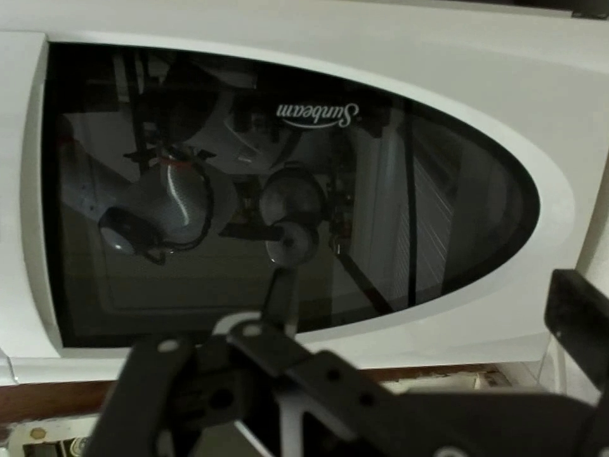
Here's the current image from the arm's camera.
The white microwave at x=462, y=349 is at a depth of 14.3 in.
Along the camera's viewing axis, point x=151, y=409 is 3.5 in out.
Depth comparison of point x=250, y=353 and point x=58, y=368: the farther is point x=58, y=368.
